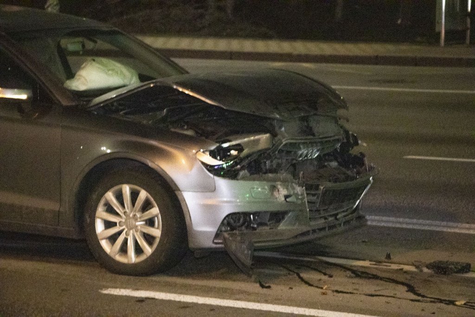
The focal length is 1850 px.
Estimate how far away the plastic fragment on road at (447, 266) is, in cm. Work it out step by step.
Edges: (424, 267), (471, 267)
True size: about 30.8 cm
Size in the image = 471 - 424 = 47 px
Distance from the camera = focal length * true size / size in the image = 1850 * 30.8 / 47 = 1212.3 cm
